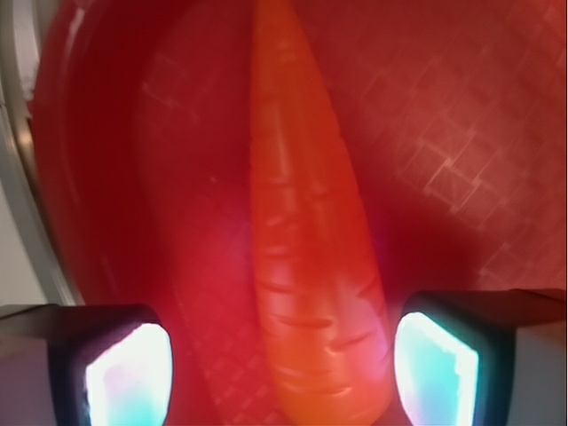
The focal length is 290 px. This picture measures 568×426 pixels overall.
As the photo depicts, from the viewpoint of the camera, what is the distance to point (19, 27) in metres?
0.07

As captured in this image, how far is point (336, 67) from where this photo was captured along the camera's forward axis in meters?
0.07

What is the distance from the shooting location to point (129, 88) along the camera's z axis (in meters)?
0.07

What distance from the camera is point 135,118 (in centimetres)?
7.7

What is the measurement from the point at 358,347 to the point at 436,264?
0.04 meters

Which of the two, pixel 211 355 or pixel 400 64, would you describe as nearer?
pixel 400 64

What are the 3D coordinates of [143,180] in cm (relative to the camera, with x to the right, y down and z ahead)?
(-3.6, -1.0, 8.2)

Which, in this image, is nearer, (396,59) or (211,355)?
(396,59)

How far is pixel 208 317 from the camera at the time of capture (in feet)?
0.30

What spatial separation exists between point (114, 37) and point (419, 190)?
0.08 m

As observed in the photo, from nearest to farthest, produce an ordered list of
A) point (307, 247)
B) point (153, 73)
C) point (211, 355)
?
point (307, 247), point (153, 73), point (211, 355)

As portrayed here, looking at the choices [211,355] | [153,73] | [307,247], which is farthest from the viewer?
[211,355]

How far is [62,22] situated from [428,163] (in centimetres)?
9.1

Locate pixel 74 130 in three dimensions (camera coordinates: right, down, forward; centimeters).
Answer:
(-4.7, -2.1, 6.7)

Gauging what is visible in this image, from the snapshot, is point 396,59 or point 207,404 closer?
point 396,59

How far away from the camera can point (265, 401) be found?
3.92 inches

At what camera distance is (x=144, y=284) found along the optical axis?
0.09 meters

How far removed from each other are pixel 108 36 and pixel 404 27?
0.07 m

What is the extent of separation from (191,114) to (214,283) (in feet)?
0.16

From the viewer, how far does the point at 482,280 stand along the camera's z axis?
79mm

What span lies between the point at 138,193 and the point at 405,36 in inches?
3.14

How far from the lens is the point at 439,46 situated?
6.6 centimetres

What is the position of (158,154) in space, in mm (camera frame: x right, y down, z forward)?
(-31, -17, 80)
